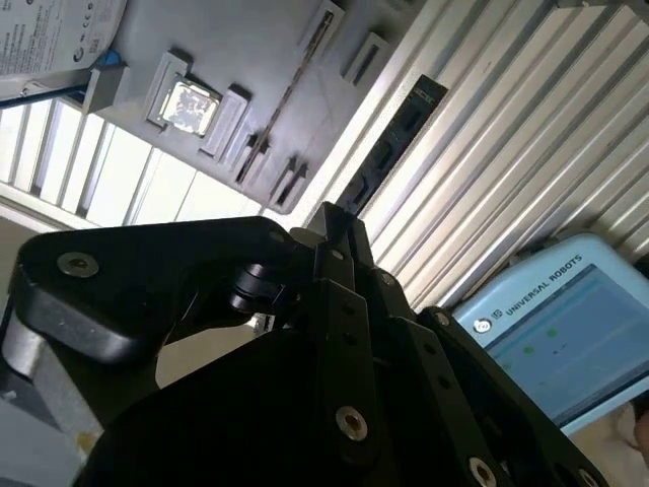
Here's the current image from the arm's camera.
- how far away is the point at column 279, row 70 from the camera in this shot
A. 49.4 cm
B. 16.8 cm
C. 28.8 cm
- C.
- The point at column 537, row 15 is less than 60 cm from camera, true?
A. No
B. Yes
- B.
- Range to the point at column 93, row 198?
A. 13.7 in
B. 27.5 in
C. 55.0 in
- A.
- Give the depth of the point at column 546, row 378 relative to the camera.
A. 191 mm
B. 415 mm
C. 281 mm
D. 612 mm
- B.
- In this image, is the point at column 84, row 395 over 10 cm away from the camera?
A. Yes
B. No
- B.
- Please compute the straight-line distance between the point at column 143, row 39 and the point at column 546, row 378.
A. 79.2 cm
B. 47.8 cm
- B.
